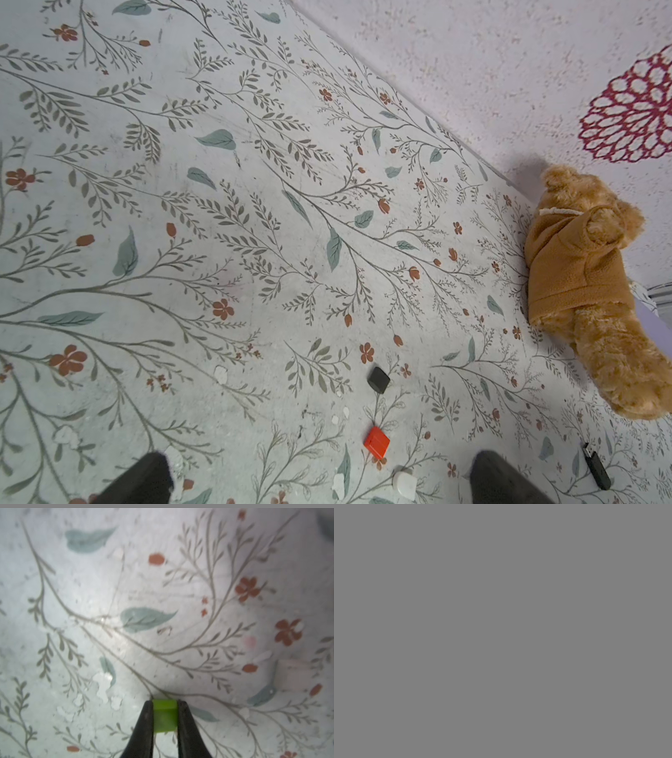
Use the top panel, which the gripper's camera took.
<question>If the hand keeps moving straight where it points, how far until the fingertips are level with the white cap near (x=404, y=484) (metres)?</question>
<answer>About 0.105m, forward only.</answer>
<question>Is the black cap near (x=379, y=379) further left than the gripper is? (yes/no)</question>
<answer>no</answer>
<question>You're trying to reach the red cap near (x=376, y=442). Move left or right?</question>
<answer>Right.</answer>
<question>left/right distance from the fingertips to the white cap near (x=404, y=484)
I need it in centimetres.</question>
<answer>I'd say 6.2cm to the right.</answer>
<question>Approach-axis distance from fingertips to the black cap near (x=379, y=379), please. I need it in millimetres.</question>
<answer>That'd be 154mm.</answer>
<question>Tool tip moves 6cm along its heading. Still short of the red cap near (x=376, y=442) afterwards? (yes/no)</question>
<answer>yes</answer>
